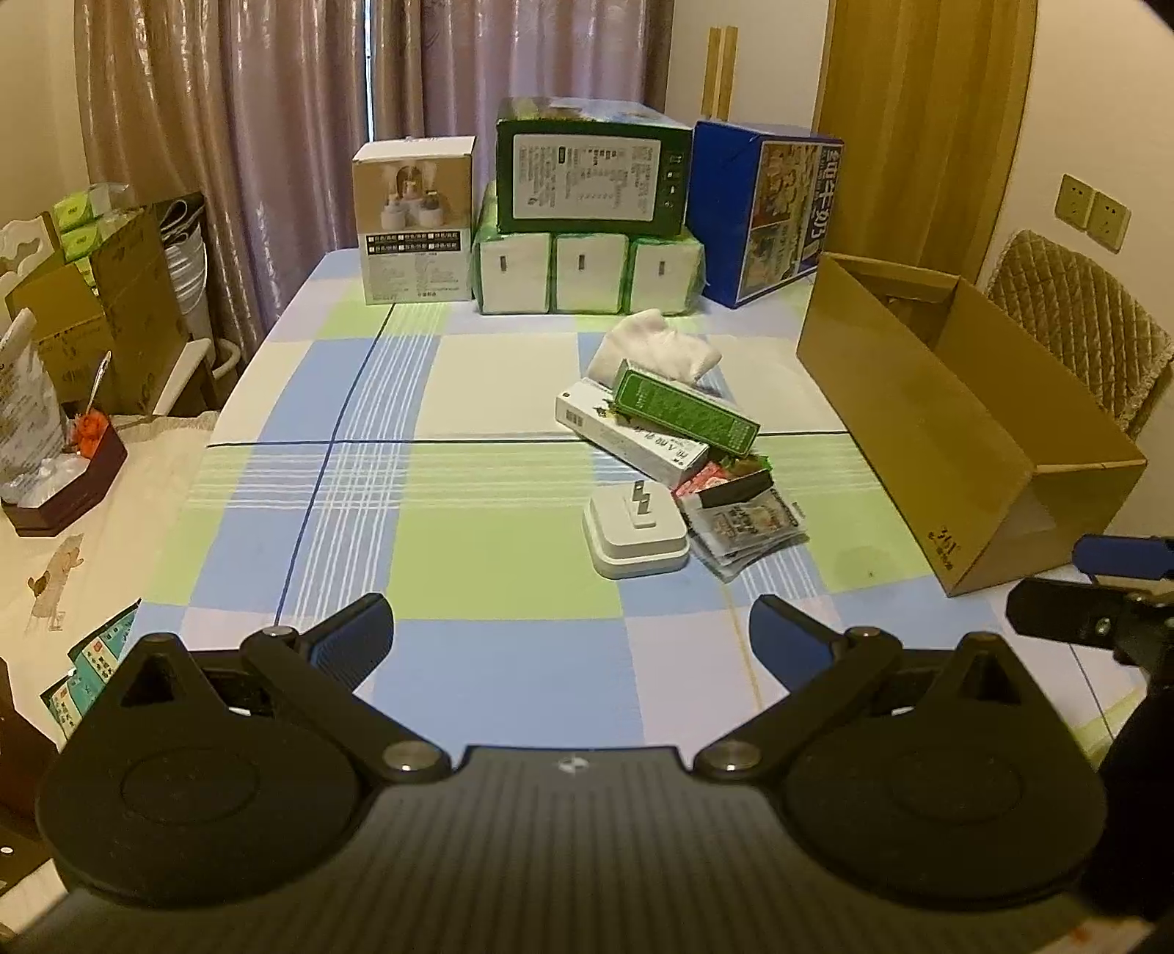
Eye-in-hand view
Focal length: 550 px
camera proximity the cardboard box at (x=996, y=455) vs the white cloth at (x=646, y=339)	the cardboard box
width of the slim green box at (x=674, y=405) in scene	3.6 cm
